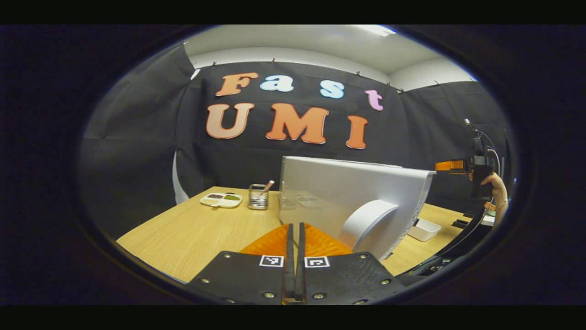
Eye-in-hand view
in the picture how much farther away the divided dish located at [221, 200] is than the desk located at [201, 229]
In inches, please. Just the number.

9.2

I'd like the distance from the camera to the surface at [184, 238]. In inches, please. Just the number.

9.8

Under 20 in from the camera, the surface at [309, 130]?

no

